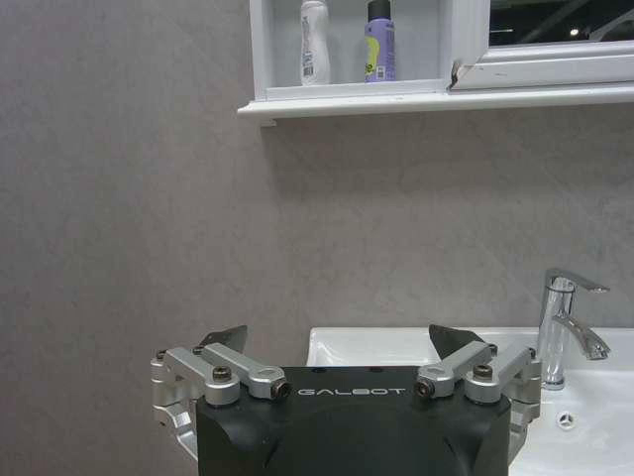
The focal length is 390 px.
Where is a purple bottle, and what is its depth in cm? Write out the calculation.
Pixel: (379, 29)
Opposite edges: (366, 41), (393, 41)
Span in the image = 393 - 366 = 27 px
Real span ≈ 4.1 cm
Distance from the camera = focal length · real span / span in the image = 390 · 4.1 / 27 = 59.2 cm
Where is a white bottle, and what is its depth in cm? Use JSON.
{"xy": [315, 59], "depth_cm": 56.2}
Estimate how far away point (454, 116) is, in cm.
64.0
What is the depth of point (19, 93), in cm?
71.0
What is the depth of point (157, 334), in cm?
76.9
